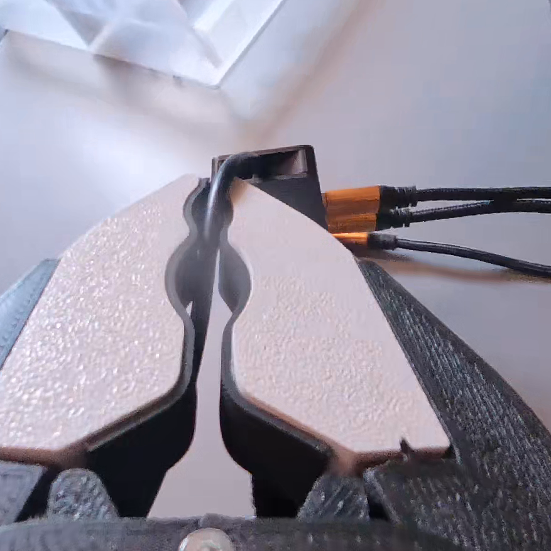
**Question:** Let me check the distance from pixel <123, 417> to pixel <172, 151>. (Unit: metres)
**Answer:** About 0.258 meters.

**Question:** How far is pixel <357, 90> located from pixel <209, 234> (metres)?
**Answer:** About 0.207 meters.

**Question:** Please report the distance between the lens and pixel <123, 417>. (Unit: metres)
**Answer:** About 0.068 meters.

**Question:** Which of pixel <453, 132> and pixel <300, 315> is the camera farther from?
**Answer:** Pixel <453, 132>.

